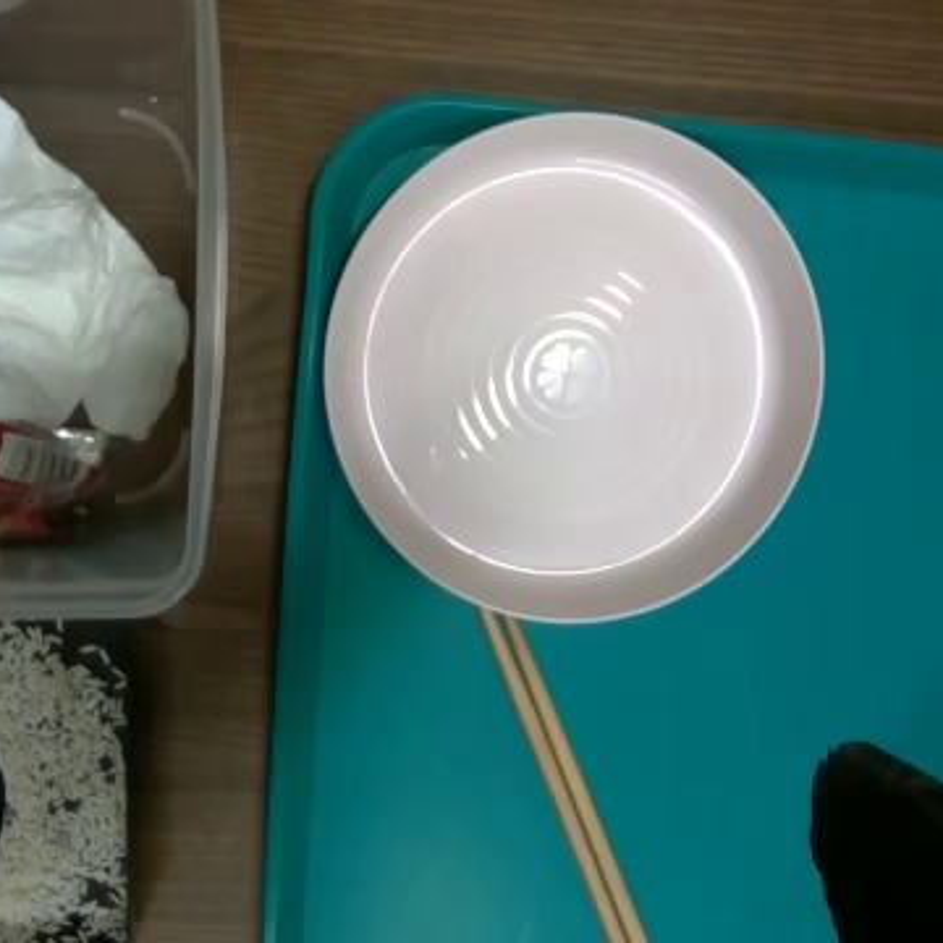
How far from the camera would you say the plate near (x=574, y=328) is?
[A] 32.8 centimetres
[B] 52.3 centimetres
A

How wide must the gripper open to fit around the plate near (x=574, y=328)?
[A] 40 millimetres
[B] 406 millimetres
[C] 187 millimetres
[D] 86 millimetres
C

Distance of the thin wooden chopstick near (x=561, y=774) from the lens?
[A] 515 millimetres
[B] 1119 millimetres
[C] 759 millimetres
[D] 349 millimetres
D

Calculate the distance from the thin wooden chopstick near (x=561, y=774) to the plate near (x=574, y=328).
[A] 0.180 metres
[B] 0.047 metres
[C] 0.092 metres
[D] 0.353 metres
A

